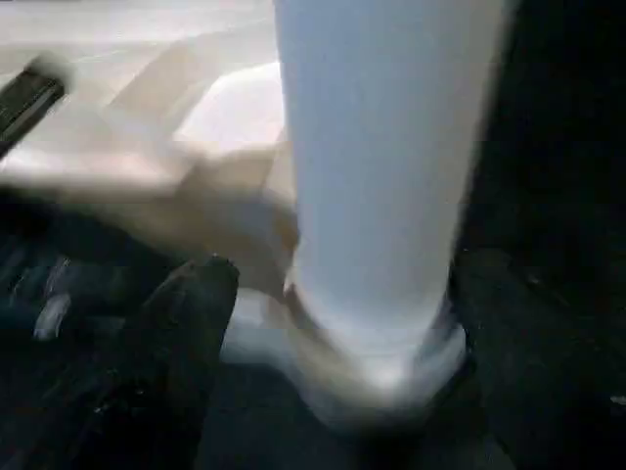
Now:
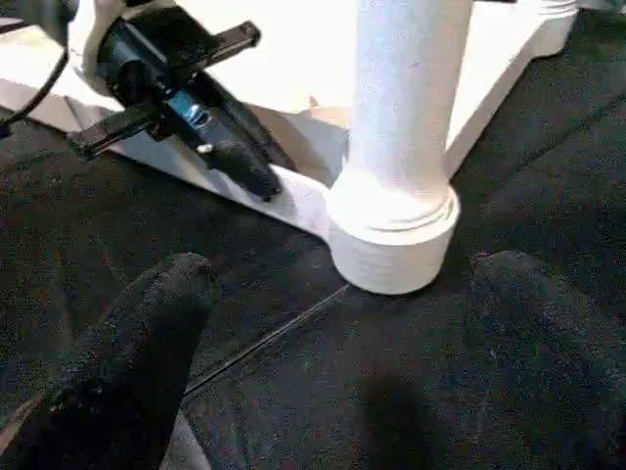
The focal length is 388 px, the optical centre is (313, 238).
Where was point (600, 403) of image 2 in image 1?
on the gripper
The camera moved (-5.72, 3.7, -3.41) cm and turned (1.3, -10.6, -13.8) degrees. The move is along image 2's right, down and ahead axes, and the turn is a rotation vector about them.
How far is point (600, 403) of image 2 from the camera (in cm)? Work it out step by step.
Same point in image 1: it moves with the camera, so can't triangulate
Depth by eye ≈ 5.9 cm
